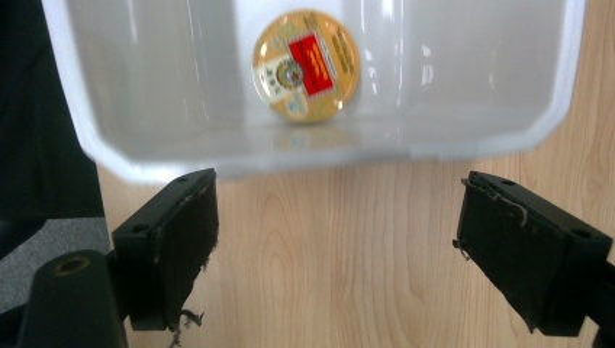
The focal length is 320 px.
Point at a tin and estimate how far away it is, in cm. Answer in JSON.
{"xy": [306, 65], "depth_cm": 21.0}
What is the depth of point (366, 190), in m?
0.258
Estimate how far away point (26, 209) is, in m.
0.281
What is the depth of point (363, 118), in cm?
23.9
